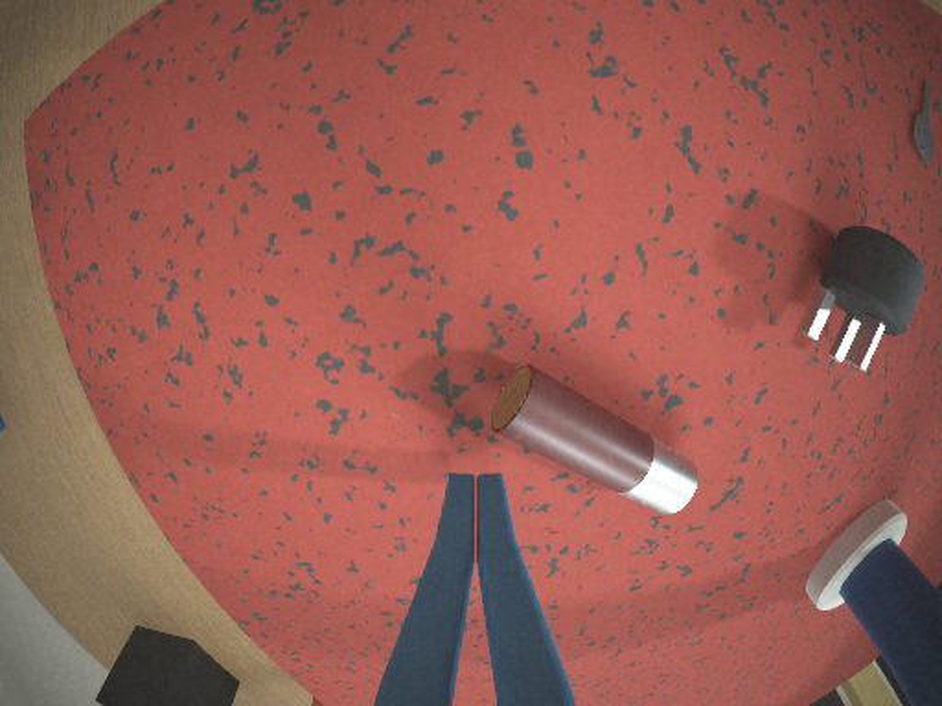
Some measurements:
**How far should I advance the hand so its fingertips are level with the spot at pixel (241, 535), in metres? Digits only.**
0.007

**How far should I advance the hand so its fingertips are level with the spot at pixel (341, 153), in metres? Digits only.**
0.011

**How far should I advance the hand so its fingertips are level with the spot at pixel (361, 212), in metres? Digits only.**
0.011

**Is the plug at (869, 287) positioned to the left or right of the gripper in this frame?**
right

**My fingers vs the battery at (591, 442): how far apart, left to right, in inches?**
1.2 right

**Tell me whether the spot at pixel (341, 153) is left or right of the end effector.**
left

